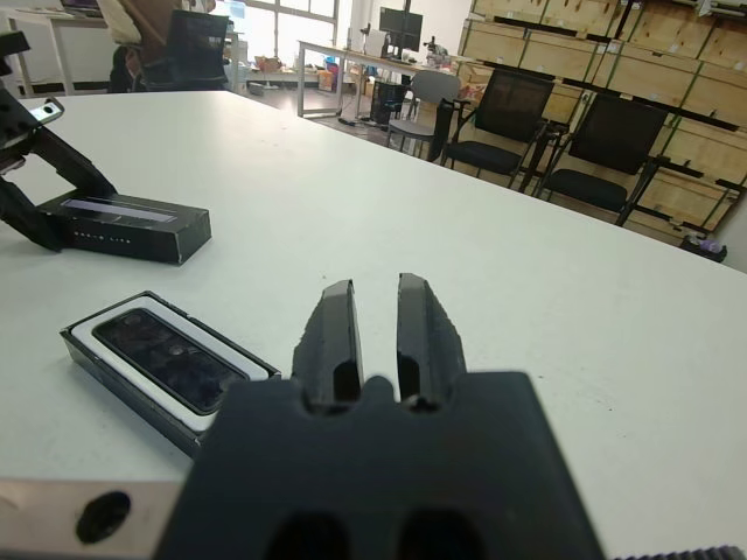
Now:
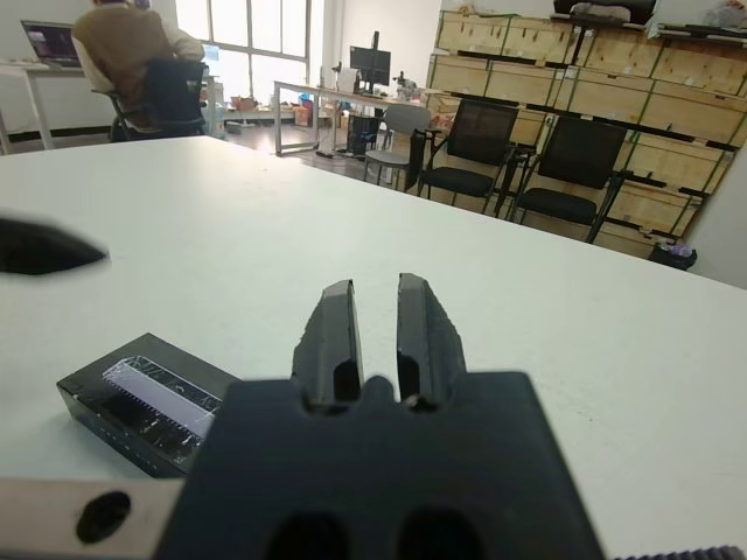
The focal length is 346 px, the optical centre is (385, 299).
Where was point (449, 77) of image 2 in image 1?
[483, 45]
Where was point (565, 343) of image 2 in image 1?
[587, 328]
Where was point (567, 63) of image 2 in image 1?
[610, 37]
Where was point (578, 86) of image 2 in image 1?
[620, 63]
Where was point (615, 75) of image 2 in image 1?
[660, 53]
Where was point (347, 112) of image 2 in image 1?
[372, 78]
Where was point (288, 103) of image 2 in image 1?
[313, 66]
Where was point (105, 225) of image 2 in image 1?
[119, 175]
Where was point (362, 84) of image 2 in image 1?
[390, 49]
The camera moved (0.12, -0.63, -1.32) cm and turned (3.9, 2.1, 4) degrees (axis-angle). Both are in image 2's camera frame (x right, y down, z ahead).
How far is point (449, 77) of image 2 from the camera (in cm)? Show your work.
Same point in image 1: (483, 45)
Lens distortion: small
Corrected for the turn = (483, 45) rotated by (-3.9, -2.1, -4) degrees = (449, 76)
Parallax in y = 76 - 77 = -1 px, too small to triangulate
Depth ≈ 267.5 cm
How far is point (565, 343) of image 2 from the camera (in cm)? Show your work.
Same point in image 1: (587, 328)
Lens distortion: small
Corrected for the turn = (587, 328) rotated by (-3.9, -2.1, -4) degrees = (574, 337)
Parallax in x = 574 - 565 = 9 px, too small to triangulate
Depth ≈ 32.2 cm
